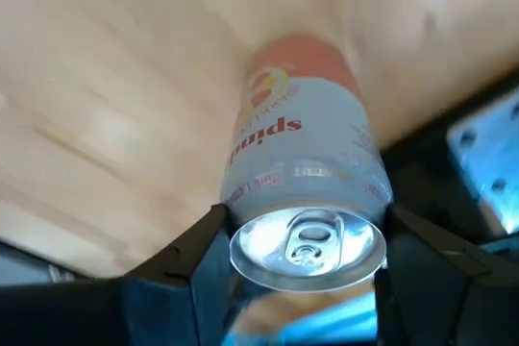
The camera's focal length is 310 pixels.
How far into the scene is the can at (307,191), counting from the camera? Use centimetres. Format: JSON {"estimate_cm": 9.2}
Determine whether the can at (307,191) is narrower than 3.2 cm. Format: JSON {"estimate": false}
